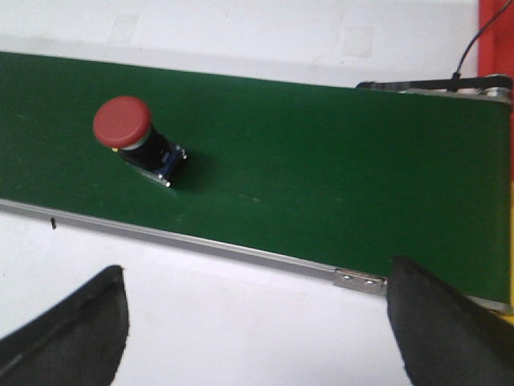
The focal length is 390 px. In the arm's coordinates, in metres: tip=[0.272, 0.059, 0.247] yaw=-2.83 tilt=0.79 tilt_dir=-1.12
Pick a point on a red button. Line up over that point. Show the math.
Red button: at (122, 122)
Spot straight below the gripper: (305, 336)
Gap right in the image ≈ -0.094 m
Gap up in the image ≈ 0.114 m
Image right, in the arm's axes = (cos(yaw), sin(yaw)) = (cos(-2.83), sin(-2.83)) = (-0.952, -0.307)
Image up, in the arm's axes = (-sin(yaw), cos(yaw)) = (0.307, -0.952)
Move = gap right · image right + gap up · image up = -0.094 · (-0.952, -0.307) + 0.114 · (0.307, -0.952) = (0.124, -0.080) m
New position = tip + move = (0.272, 0.059) + (0.124, -0.080) = (0.396, -0.021) m
Length of the move = √(0.124² + (-0.080)²) = 0.148 m
Already lined up (within 0.02 m)? 0.148 ≥ 0.02, so no
